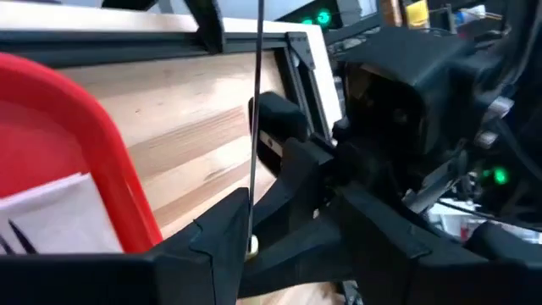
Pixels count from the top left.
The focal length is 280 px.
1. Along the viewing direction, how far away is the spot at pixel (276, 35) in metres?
0.380 m
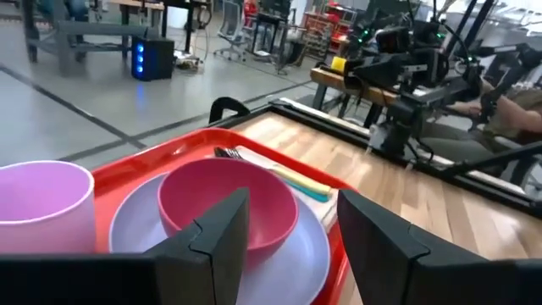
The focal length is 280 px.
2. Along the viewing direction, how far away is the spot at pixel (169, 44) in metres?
3.188 m
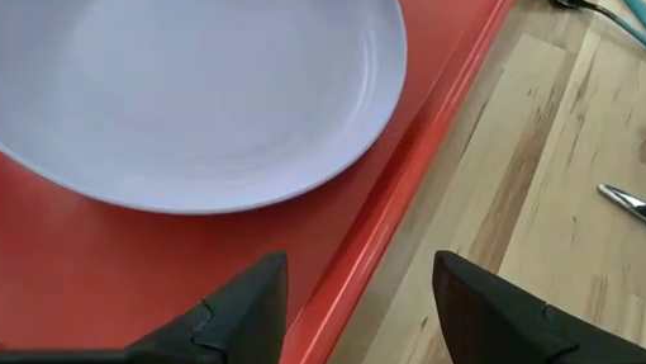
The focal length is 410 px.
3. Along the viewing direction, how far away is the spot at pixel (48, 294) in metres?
0.199 m
